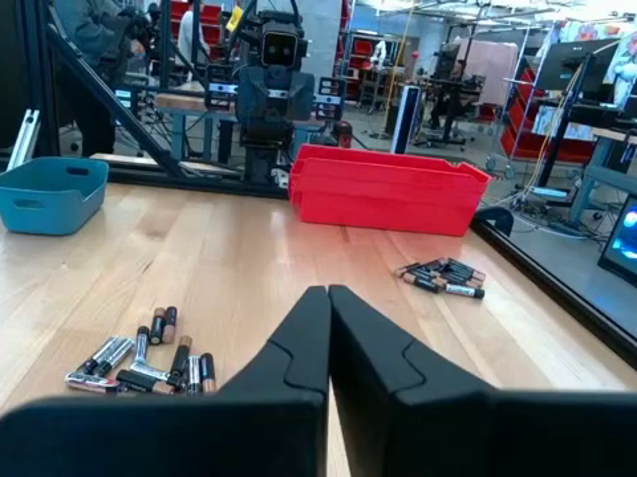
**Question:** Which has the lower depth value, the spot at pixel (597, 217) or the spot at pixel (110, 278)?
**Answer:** The spot at pixel (110, 278)

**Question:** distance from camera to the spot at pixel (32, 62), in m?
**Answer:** 0.610 m

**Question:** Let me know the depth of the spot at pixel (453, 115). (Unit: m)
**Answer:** 3.800 m

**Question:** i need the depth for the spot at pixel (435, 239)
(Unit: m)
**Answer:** 0.682 m

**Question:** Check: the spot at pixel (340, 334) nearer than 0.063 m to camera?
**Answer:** Nope

